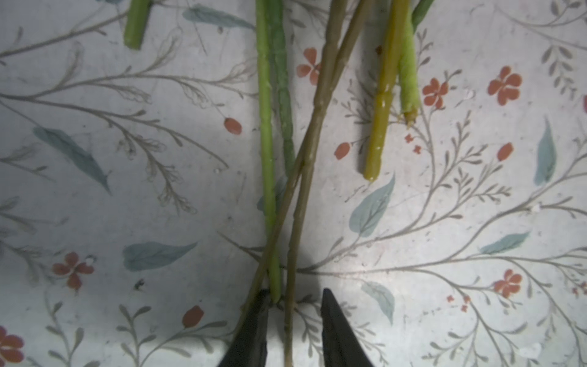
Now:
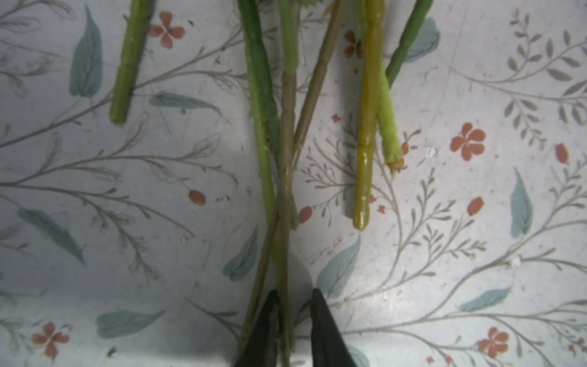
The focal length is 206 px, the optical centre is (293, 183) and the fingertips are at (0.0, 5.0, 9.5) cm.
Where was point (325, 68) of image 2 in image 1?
out of view
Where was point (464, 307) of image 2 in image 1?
[485, 250]
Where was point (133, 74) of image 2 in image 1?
out of view
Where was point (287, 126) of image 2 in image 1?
[329, 56]
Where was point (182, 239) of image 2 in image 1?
[215, 169]
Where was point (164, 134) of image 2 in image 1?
[199, 54]
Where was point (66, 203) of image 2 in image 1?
[89, 124]
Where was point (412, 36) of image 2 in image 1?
out of view
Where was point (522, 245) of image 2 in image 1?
[543, 193]
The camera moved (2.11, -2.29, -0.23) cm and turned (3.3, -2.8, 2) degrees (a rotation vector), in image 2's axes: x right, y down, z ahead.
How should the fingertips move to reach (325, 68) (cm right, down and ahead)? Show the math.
Same point in image 1: out of view, so can't triangulate
Estimated depth ≈ 9.0 cm
Right of the camera ≈ 1.4 cm
Down from the camera ≈ -4.7 cm
Offset = (right, down, depth) - fingertips = (1.4, -4.7, 9.0) - (0.0, 5.0, 9.5) = (1.4, -9.7, -0.5) cm
Between the fingers? no
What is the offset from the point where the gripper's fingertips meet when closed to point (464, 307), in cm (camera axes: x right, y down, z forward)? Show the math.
Same point in image 1: (485, 250)
Lens distortion: small
With the camera's turn undone = (485, 250) rotated by (-3.3, 2.8, -2) degrees = (512, 260)
Disparity in x = 512 - 464 = 48 px
Pixels from centre = 512 - 293 = 219 px
Depth = (focal length * move right - pixels from centre * move ahead) / disparity = (206 * 2.11 - 219 * (-0.23)) / 48 = (434.66 - (-50.37)) / 48 = 485.03 / 48 = 10.1 cm
Right of the camera ≈ 8.4 cm
Down from the camera ≈ 5.7 cm
Offset = (right, down, depth) - fingertips = (8.4, 5.7, 10.1) - (0.0, 5.0, 9.5) = (8.4, 0.7, 0.6) cm
Between the fingers? no
